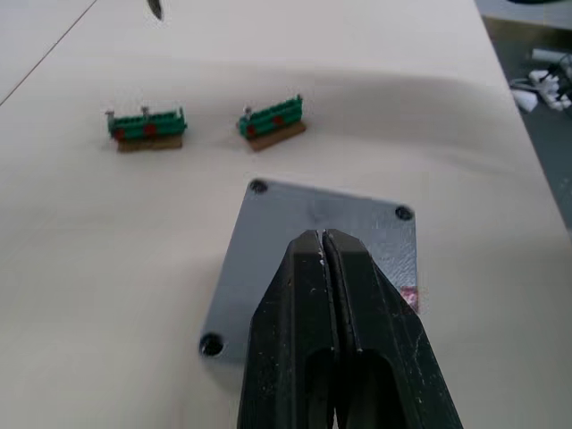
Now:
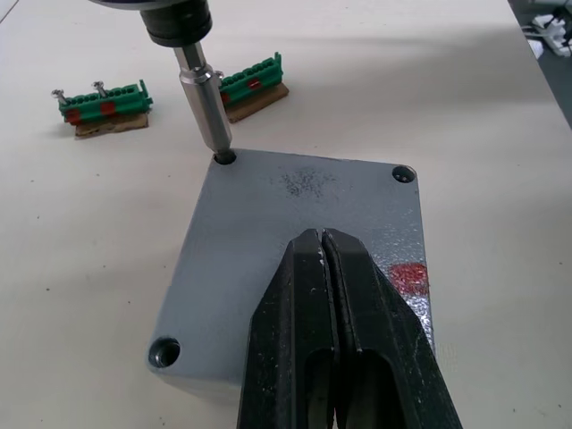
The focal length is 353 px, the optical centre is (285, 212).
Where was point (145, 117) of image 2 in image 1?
[179, 139]
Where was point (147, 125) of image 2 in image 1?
[180, 147]
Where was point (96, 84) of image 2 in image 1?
[143, 109]
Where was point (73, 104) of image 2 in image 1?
[120, 123]
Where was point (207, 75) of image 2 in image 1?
moved
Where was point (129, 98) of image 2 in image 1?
[169, 123]
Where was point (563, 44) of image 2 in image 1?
[556, 98]
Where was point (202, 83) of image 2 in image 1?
moved
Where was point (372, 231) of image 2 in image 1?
[376, 254]
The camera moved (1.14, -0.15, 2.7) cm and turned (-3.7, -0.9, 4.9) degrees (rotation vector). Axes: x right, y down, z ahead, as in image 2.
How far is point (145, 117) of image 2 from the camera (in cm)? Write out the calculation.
In image 1: (179, 139)
Lens distortion: small
With the camera's turn undone = (179, 139) rotated by (3.7, 0.9, -4.9) degrees = (177, 125)
Shift in x = 177 - 145 = 32 px
Pixels from centre = 177 - 285 = -108 px
Depth = (focal length · move right - pixels from centre · move ahead) / shift = (353 · 1.14 - (-108) · 2.7) / 32 = (402.42 - (-291.6)) / 32 = 694.02 / 32 = 21.7 cm
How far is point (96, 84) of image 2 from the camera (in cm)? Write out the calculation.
In image 1: (143, 109)
Lens distortion: small
With the camera's turn undone = (143, 109) rotated by (3.7, 0.9, -4.9) degrees = (137, 97)
Shift in x = 137 - 96 = 41 px
Pixels from centre = 137 - 285 = -148 px
Depth = (focal length · move right - pixels from centre · move ahead) / shift = (353 · 1.14 - (-148) · 2.7) / 41 = (402.42 - (-399.6)) / 41 = 802.02 / 41 = 19.6 cm
